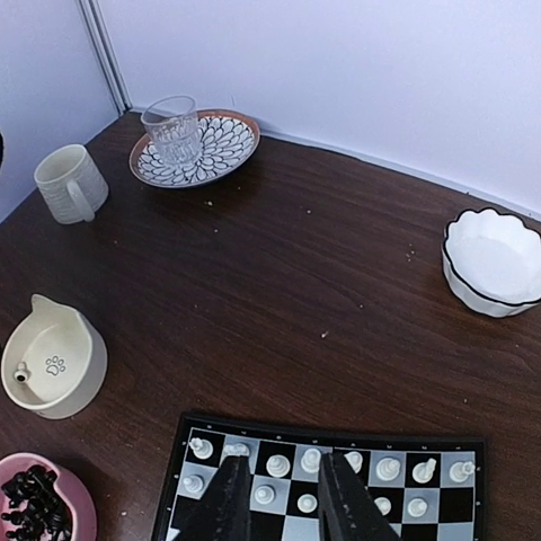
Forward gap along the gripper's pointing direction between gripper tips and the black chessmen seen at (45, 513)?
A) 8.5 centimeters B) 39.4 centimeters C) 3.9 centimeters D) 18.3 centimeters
A)

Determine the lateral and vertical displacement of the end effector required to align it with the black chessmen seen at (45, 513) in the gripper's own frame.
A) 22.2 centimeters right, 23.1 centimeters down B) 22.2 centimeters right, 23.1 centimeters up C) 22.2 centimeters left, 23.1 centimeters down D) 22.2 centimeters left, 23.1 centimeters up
C)

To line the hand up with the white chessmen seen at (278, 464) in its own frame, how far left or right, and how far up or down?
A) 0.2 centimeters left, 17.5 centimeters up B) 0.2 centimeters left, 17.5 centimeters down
B)

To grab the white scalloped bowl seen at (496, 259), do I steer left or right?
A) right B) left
A)

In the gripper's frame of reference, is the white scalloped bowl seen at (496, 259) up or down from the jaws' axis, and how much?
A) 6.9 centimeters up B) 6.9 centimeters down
B)

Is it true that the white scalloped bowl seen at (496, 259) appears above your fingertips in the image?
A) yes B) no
A)

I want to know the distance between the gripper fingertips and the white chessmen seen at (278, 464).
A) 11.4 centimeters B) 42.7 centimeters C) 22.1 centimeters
C)

